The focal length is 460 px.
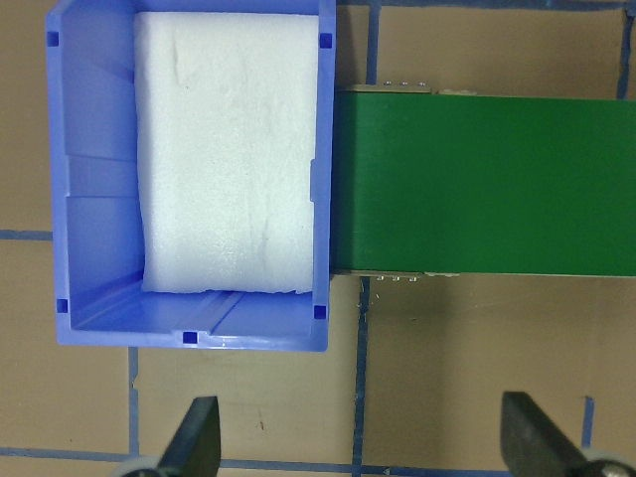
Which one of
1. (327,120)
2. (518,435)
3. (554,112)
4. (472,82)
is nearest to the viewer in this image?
(518,435)

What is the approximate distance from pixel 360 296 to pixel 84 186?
0.272m

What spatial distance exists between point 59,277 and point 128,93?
0.596 feet

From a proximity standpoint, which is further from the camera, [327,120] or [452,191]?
[452,191]

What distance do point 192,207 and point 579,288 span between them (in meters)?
0.395

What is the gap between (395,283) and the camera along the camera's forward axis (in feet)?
1.551

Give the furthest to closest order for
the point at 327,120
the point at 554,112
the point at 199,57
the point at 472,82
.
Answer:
1. the point at 472,82
2. the point at 199,57
3. the point at 554,112
4. the point at 327,120

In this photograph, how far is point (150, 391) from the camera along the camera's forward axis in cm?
49.2

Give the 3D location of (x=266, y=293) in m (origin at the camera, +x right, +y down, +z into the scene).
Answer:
(-0.053, 0.052, 0.451)

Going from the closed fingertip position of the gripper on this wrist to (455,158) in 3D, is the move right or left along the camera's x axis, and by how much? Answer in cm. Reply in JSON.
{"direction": "right", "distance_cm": 10.2}

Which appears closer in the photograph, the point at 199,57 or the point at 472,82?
the point at 199,57

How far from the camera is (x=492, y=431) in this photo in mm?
486

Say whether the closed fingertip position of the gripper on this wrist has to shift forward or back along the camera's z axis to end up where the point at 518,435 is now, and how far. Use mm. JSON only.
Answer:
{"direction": "back", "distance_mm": 28}

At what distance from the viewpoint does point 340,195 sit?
396mm

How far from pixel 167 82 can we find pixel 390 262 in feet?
0.859

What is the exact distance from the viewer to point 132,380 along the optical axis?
49.1 cm

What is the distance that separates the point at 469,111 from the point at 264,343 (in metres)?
0.252

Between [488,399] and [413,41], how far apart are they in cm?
37.3

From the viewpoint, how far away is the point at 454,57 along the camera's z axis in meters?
0.449

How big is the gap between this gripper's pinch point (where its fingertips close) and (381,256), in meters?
0.246

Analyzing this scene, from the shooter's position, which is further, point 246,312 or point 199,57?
point 199,57

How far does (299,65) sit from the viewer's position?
0.419 meters

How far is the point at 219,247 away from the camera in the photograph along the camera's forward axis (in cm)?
43.8

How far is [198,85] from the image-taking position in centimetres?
42.5

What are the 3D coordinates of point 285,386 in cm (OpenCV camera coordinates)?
(-3.7, 15.4, 48.7)

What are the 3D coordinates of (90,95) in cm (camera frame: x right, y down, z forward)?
(-18.1, -11.4, 36.2)

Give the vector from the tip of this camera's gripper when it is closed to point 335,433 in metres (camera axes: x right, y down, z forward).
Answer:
(0.003, 0.149, 0.331)
